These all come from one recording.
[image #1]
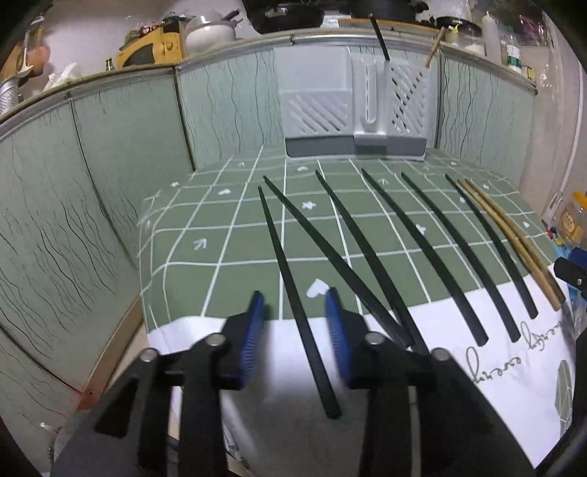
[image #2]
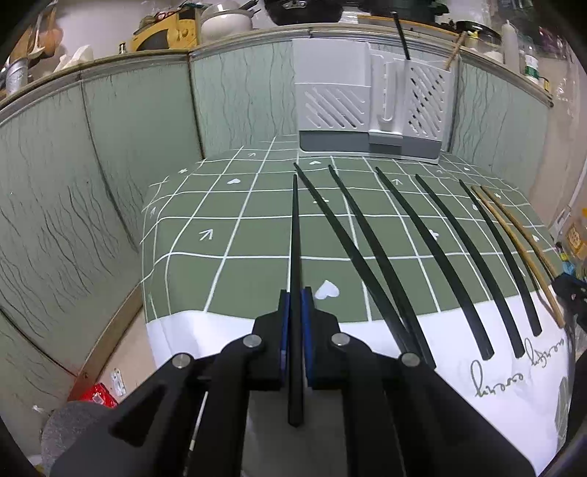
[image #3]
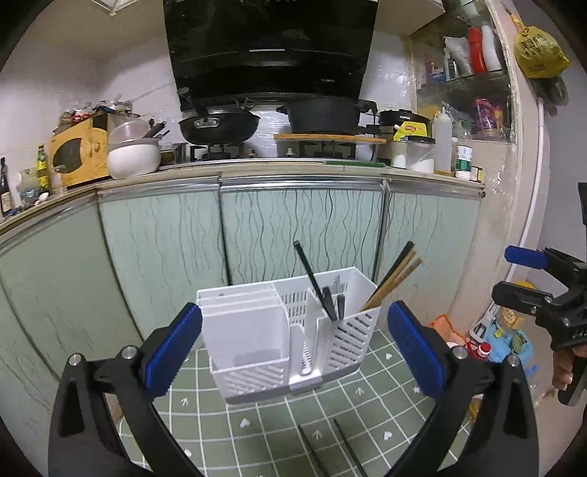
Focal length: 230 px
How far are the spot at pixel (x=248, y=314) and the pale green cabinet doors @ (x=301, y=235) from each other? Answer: The distance from the spot at pixel (x=248, y=314) to the pale green cabinet doors @ (x=301, y=235) is 39.3 centimeters.
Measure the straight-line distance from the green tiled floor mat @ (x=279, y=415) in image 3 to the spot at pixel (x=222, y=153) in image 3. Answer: Going straight from the green tiled floor mat @ (x=279, y=415) in image 3 to the spot at pixel (x=222, y=153) in image 3 covers 89.0 centimeters.
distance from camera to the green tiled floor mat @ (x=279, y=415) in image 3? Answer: As far as I can tell, the green tiled floor mat @ (x=279, y=415) in image 3 is 27.5 centimeters from the camera.
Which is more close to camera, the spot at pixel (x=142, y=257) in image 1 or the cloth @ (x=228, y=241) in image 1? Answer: Measured from the camera, the closer of the spot at pixel (x=142, y=257) in image 1 and the cloth @ (x=228, y=241) in image 1 is the cloth @ (x=228, y=241) in image 1.
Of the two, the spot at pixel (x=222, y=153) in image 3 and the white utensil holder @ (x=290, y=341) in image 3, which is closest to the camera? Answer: Of the spot at pixel (x=222, y=153) in image 3 and the white utensil holder @ (x=290, y=341) in image 3, nearest the camera position is the white utensil holder @ (x=290, y=341) in image 3.
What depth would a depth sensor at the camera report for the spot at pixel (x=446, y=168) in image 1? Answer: Relative to the camera, the spot at pixel (x=446, y=168) in image 1 sits at a depth of 30.4 centimeters.
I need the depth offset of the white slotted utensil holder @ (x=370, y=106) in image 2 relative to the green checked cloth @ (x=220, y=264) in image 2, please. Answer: The white slotted utensil holder @ (x=370, y=106) in image 2 is more remote from the camera than the green checked cloth @ (x=220, y=264) in image 2 by 10.9 centimeters.
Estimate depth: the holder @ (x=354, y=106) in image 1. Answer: The z-distance from the camera to the holder @ (x=354, y=106) in image 1 is 27.6 centimeters.
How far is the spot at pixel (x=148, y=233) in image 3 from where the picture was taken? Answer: The range from the camera to the spot at pixel (x=148, y=233) in image 3 is 58.5 centimeters.
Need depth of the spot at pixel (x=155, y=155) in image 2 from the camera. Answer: Measured from the camera, the spot at pixel (x=155, y=155) in image 2 is 59.2 centimeters away.
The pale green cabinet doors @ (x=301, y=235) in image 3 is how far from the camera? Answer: The scene depth at the pale green cabinet doors @ (x=301, y=235) in image 3 is 62.2 centimeters.
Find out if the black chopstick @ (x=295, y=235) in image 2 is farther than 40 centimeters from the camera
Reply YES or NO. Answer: NO
